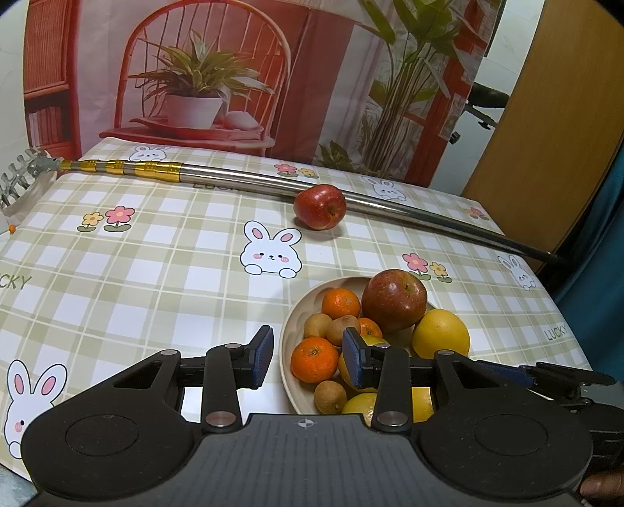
- Rotate the picture so its right edge becomes the top. Is the red apple at pixel <321, 204> now above or below the large yellow fruit at pixel <438, 330>?
- below
- In a mirrored copy of this image, which would be further left, the red apple at pixel <321, 204> or the large yellow fruit at pixel <438, 330>?
- the large yellow fruit
- Suppose both were swapped for identical balls at the same spots. Which ball would appear tinier, the red apple at pixel <321, 204> or the small tan fruit at pixel <330, 395>?
- the red apple
- In a y-up frame laid over the photo, is the y component of the offset vector from the small tan fruit at pixel <330, 395> toward the red apple at pixel <321, 204> negative or positive?
- positive
- Of the statements the large yellow fruit at pixel <438, 330> is nearer or the red apple at pixel <321, 204> is nearer, regarding closeness to the lens, which one is an error?
- the red apple is nearer
